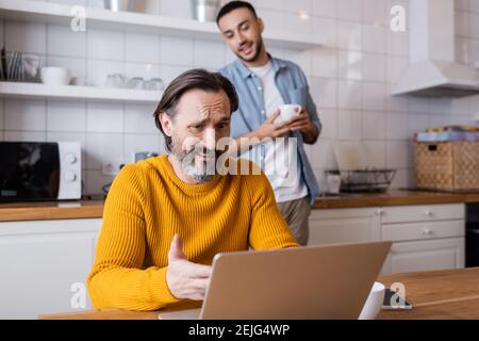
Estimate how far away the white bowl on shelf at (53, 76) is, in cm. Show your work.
Opposite edges: (40, 75), (70, 75)
Actual span ≈ 14.5 cm
Span in pixels = 70 - 40 = 30 px
Focal length ≈ 470 px
Distance from the camera = focal length * actual span / span in pixels = 470 * 14.5 / 30 = 227.2 cm
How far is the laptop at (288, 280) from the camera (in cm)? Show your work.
Opposite edges: (158, 315), (379, 310)
Actual span ≈ 31.1 cm
Span in pixels = sqrt((379 - 158)^2 + (315 - 310)^2) = 221 px
Distance from the camera = focal length * actual span / span in pixels = 470 * 31.1 / 221 = 66.1 cm
